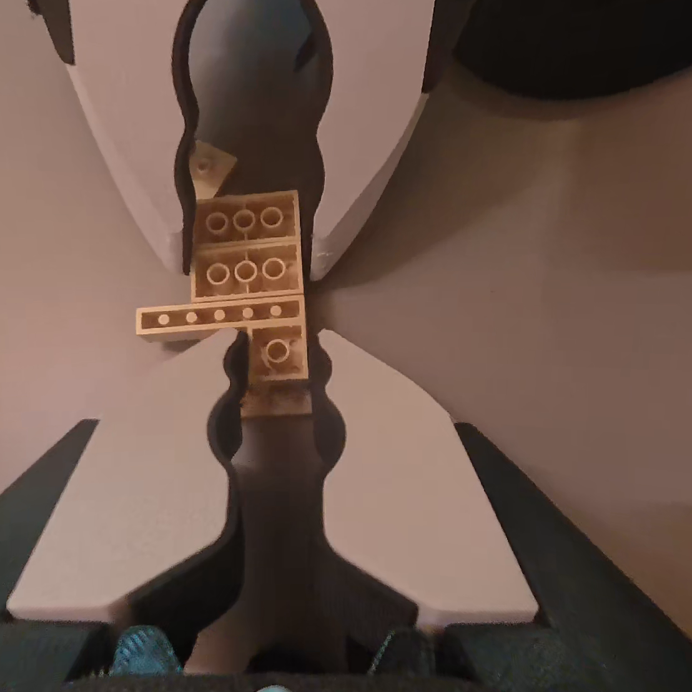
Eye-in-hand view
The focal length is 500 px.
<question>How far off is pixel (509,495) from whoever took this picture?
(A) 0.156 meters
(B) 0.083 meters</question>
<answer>B</answer>
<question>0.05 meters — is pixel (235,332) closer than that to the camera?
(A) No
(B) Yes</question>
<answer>A</answer>
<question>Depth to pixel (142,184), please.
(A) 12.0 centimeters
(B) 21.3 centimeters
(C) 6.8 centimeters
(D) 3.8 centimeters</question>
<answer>A</answer>
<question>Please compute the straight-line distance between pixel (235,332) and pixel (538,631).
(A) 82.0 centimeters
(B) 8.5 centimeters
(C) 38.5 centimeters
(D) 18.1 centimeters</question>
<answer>B</answer>
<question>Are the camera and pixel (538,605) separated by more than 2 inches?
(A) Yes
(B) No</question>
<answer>A</answer>
